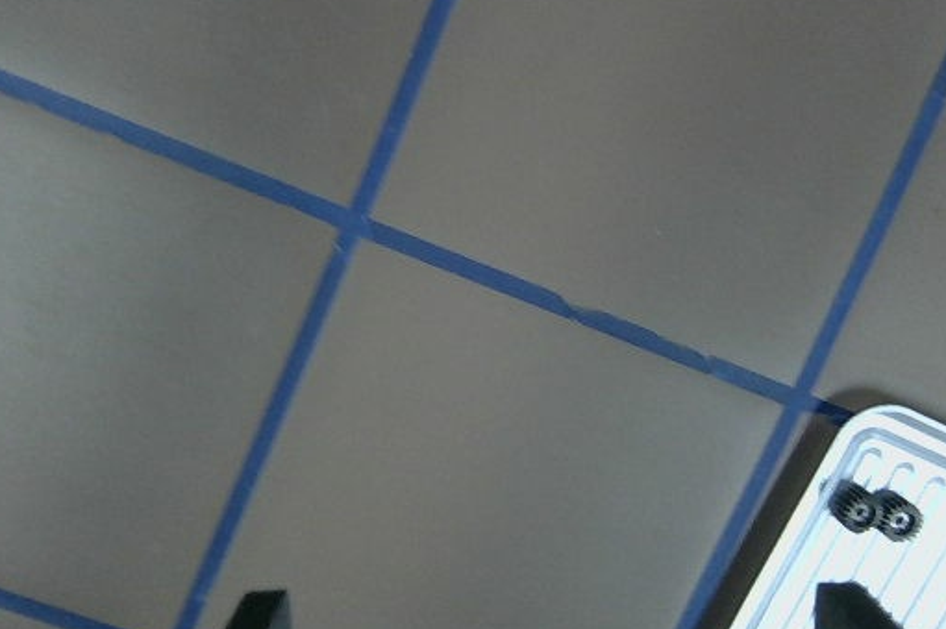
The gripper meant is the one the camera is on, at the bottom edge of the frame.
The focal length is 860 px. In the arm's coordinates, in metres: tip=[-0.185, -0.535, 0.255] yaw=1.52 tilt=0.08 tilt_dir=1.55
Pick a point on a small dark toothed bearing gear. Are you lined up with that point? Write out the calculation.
Small dark toothed bearing gear: at (900, 520)
Spot straight below the gripper: (468, 359)
Error right in the image ≈ 0.219 m
Error up in the image ≈ -0.090 m
Image right, in the arm's axes = (cos(yaw), sin(yaw)) = (cos(1.52), sin(1.52)) = (0.051, 0.999)
Image up, in the arm's axes = (-sin(yaw), cos(yaw)) = (-0.999, 0.051)
Move = error right × image right + error up × image up = 0.219 × (0.051, 0.999) + (-0.090) × (-0.999, 0.051) = (0.101, 0.214) m
New position = tip + move = (-0.185, -0.535) + (0.101, 0.214) = (-0.084, -0.321) m
Distance to move = √(0.101² + 0.214²) = 0.237 m
Lined up (within 0.02 m)? 0.237 ≥ 0.02, so no
